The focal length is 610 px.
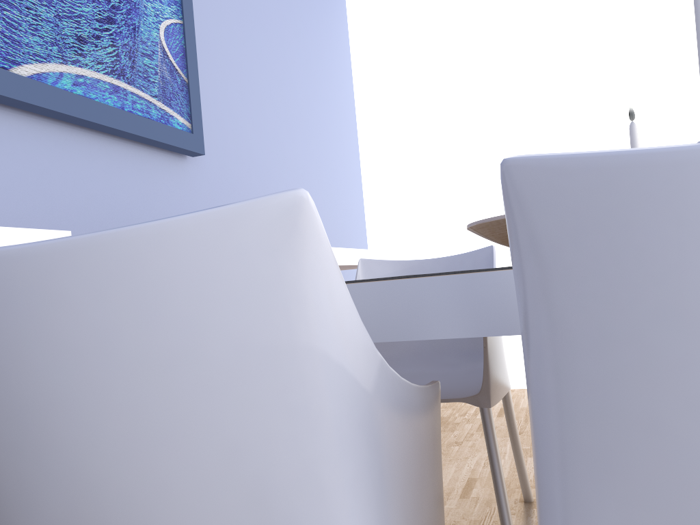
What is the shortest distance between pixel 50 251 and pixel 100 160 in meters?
1.37

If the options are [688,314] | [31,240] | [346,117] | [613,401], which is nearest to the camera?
[688,314]

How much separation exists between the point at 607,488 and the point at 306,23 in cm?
323

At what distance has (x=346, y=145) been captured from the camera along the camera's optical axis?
369 centimetres

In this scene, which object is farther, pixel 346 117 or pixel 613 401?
pixel 346 117

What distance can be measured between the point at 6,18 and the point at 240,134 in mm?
1153

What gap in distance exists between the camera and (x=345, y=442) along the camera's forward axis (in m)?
0.47

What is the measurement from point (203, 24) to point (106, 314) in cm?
209

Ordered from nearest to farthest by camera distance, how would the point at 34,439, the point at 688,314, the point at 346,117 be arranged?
the point at 688,314 < the point at 34,439 < the point at 346,117

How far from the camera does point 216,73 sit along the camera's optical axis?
7.63 feet

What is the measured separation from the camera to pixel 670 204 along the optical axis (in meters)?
0.32

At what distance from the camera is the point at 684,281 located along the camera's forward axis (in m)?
0.33

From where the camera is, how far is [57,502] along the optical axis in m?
0.49

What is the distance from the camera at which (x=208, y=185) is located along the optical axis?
2201 mm

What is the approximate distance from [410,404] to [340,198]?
9.60 ft

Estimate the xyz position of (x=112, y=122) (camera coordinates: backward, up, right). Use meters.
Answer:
(-1.65, 0.38, -0.65)

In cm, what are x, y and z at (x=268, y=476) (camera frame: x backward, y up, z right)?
(-46, -16, -6)

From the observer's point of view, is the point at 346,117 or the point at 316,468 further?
the point at 346,117

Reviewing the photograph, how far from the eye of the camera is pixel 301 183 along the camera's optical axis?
9.82 feet

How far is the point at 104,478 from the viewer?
47 centimetres

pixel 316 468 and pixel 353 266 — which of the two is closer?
pixel 316 468

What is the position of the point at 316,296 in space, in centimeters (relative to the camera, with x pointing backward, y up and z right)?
(-45, -3, -2)

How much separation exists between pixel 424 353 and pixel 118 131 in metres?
1.11
